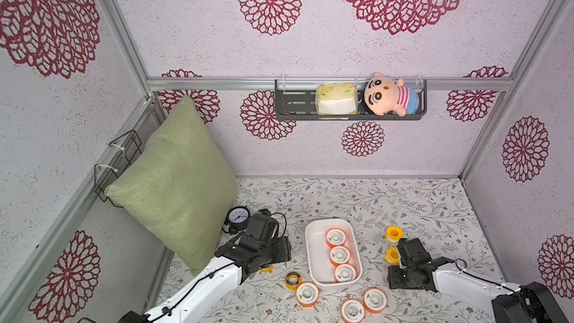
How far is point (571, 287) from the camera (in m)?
0.772
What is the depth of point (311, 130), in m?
1.125
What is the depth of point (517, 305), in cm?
45.6
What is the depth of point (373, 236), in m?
1.054
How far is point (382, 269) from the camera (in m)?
0.974
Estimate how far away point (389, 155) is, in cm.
121.6
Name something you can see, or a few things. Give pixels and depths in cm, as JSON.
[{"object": "plush doll striped shirt", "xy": [387, 96], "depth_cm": 86.3}, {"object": "black pressure gauge", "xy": [238, 218], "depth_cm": 107.4}, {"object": "orange white tape roll", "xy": [375, 299], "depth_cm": 90.3}, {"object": "yellow green sponge pack", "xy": [333, 99], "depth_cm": 92.3}, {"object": "orange white tape roll bottom", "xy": [352, 311], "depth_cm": 87.9}, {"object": "orange white tape roll", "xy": [307, 294], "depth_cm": 91.0}]
